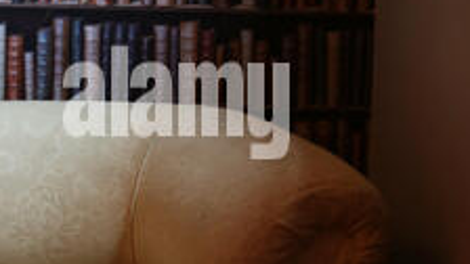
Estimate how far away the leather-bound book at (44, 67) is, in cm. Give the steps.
Opposite edges: (44, 27), (44, 99)
True size ≈ 21.7 cm
Size in pixels = 99 - 27 = 72 px
Focal length ≈ 1190 px
Depth = focal length × true size / size in pixels = 1190 × 21.7 / 72 = 358.7 cm
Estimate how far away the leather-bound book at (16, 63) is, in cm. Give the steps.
Opposite edges: (15, 34), (14, 100)
True size ≈ 19.6 cm
Size in pixels = √((15 - 14)² + (100 - 34)²) = 66 px
Depth = focal length × true size / size in pixels = 1190 × 19.6 / 66 = 353.4 cm
